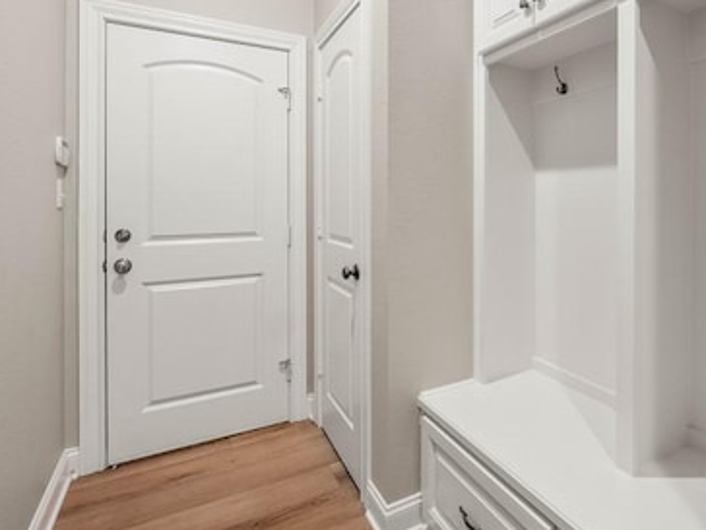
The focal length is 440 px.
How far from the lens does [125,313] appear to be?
2324 millimetres

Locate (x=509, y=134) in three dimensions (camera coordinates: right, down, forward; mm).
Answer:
(631, -521, 1620)

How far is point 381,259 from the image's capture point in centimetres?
164

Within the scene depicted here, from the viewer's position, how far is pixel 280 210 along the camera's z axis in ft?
8.13

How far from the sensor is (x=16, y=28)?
4.98 ft

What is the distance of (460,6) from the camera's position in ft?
5.12

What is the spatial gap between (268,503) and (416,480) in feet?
2.07

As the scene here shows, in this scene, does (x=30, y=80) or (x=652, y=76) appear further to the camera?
(x=30, y=80)

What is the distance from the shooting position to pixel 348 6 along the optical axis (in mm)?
1780

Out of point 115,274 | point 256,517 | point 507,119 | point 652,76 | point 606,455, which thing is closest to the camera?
point 652,76

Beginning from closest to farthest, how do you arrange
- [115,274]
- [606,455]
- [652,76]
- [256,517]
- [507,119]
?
[652,76] < [606,455] < [507,119] < [256,517] < [115,274]

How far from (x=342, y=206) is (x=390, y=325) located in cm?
65

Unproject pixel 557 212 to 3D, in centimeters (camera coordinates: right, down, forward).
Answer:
(81, -21, 160)

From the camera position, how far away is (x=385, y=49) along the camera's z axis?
1499 millimetres

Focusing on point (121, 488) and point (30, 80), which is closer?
point (30, 80)

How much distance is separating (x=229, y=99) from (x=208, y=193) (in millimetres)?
487

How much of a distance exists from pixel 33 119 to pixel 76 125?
1.44ft

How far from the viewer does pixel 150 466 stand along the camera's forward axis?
237 centimetres

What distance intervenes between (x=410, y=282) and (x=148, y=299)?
4.47 ft

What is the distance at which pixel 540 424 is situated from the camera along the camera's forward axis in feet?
4.69

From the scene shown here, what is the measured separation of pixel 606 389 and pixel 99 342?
2161mm

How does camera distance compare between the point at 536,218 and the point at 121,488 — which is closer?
the point at 536,218

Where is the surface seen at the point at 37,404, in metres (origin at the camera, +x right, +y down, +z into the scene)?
(-1.10, 0.47, 1.91)
